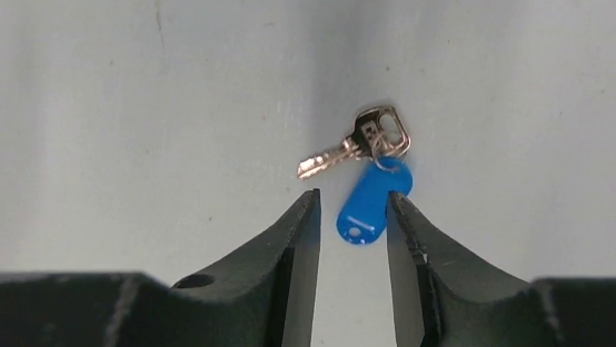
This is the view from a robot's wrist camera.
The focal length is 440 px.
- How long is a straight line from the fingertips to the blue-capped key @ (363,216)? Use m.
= 0.052
